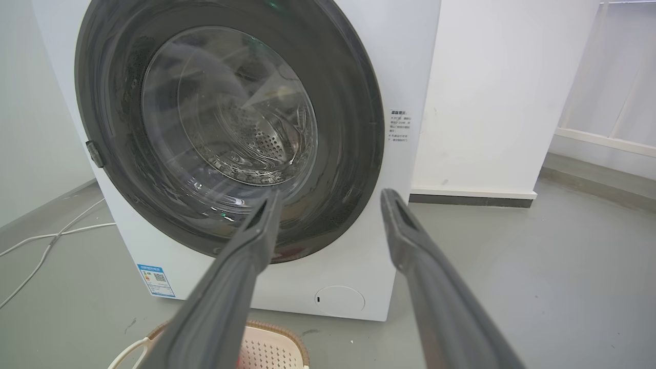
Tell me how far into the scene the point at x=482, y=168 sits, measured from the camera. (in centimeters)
101.3
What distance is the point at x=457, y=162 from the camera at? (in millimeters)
1015
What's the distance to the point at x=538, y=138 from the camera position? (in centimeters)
93.1
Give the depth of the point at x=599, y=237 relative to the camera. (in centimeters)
88.1
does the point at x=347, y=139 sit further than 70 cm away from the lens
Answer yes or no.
No.
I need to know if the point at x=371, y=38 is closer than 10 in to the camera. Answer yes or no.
No.
